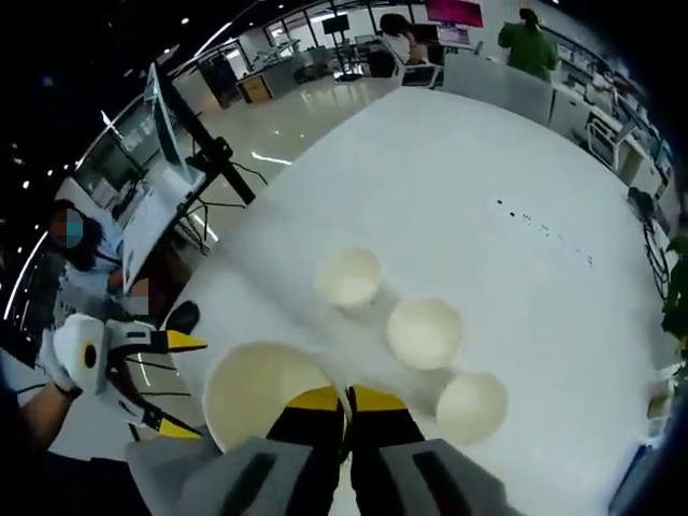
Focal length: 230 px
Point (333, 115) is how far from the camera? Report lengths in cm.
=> approximately 205.9 cm
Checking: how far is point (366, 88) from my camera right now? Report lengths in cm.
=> approximately 239.9 cm
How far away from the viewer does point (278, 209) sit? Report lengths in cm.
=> approximately 43.6 cm
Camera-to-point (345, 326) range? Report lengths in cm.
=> approximately 29.6 cm
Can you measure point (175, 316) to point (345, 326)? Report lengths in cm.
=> approximately 34.1 cm
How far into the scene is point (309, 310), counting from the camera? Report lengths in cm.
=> approximately 31.9 cm
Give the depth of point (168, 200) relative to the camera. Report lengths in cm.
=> approximately 31.7 cm
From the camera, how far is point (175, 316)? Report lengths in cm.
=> approximately 35.0 cm
